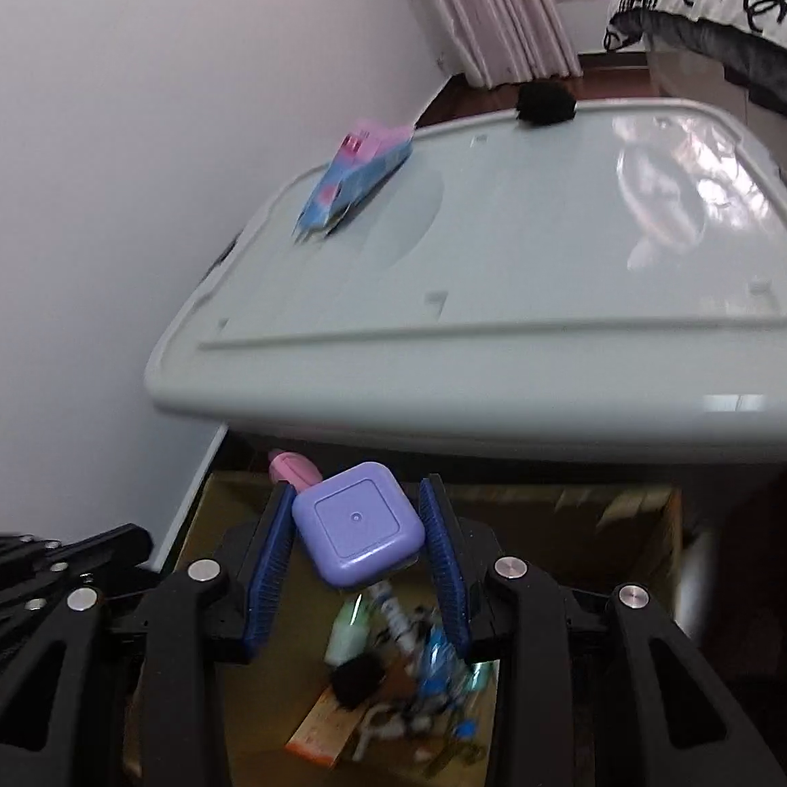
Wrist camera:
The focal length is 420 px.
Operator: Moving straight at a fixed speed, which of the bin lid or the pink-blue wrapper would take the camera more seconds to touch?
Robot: the pink-blue wrapper
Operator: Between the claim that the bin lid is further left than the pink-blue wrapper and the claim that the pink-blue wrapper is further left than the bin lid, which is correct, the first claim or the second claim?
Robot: the second claim
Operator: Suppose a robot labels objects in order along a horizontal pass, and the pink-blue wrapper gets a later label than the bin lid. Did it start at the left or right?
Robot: right
